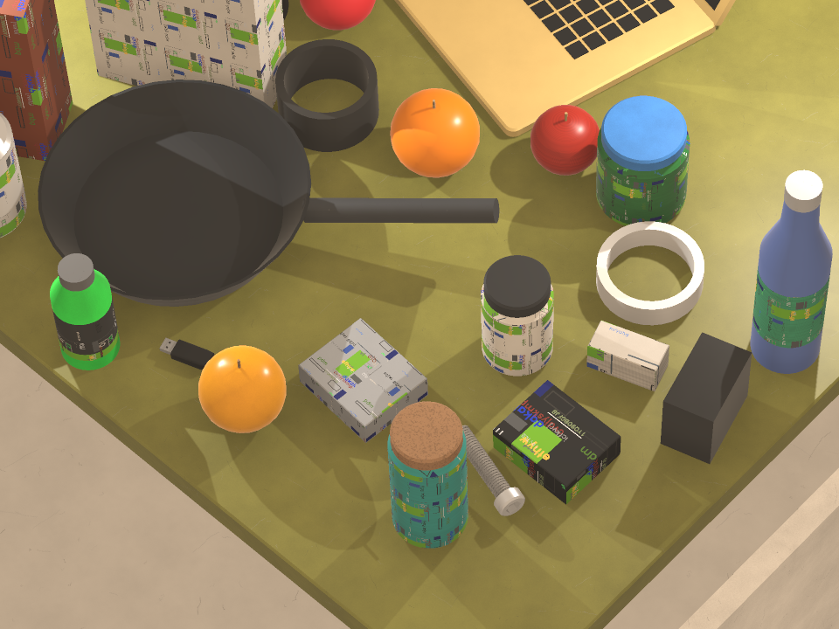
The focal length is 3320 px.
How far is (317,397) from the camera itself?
2833mm

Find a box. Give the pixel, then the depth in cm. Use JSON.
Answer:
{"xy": [363, 379], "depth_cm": 281.1}

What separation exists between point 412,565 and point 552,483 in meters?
0.136

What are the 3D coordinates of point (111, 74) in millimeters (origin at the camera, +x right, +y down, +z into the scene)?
(-281, -219, 3028)

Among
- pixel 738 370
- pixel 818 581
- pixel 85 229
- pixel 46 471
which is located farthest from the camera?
pixel 46 471

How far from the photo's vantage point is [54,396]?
11.996 feet

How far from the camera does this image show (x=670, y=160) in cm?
285.2

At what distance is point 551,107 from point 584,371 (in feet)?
0.910

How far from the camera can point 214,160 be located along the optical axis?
297.4 cm

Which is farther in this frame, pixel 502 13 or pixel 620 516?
pixel 502 13

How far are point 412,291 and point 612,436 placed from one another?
241 millimetres

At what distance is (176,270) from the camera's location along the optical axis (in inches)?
114.48

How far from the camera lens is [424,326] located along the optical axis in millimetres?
2873

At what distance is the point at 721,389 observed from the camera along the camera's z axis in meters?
2.749

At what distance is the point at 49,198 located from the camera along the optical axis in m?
2.917

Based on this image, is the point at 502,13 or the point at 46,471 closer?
the point at 502,13

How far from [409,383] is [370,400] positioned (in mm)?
37

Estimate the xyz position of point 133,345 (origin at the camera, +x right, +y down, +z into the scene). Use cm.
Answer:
(-24.7, 2.7, 286.9)

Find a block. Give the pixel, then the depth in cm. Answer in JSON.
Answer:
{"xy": [705, 397], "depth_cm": 274.5}
